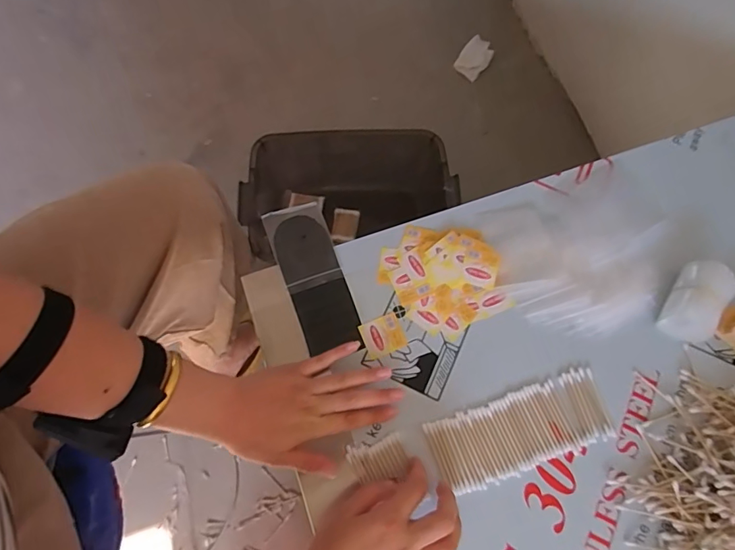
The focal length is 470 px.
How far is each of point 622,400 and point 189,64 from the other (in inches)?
43.56

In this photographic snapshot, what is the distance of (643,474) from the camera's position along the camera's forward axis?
0.464 m

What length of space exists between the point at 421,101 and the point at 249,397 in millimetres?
925

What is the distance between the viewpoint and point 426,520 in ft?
1.308

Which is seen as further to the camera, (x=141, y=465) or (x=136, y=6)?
(x=136, y=6)

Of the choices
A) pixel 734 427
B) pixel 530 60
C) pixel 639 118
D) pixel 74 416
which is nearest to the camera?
pixel 74 416

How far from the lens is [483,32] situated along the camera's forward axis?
1210mm

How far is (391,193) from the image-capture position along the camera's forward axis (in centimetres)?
104.2

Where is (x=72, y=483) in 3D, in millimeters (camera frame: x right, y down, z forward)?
(-301, 213, 477)

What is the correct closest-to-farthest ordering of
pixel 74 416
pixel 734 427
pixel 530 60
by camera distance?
pixel 74 416 → pixel 734 427 → pixel 530 60

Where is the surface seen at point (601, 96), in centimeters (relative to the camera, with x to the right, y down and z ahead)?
(54.8, -41.8, 109.2)

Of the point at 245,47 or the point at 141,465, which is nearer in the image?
the point at 141,465

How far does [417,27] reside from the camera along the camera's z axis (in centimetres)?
122.2

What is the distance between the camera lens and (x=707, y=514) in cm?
43.2

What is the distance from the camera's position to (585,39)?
3.616ft

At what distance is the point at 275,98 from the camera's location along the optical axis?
1.090 m

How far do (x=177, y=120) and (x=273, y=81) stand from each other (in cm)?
25.6

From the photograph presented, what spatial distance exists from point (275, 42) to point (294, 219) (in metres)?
0.769

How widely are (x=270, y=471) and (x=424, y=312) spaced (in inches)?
21.90

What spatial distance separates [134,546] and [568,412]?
0.797m

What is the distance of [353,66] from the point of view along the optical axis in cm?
114.4

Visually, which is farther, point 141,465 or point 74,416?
point 141,465

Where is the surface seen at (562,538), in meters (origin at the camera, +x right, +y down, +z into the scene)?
(0.189, 0.255, 0.451)
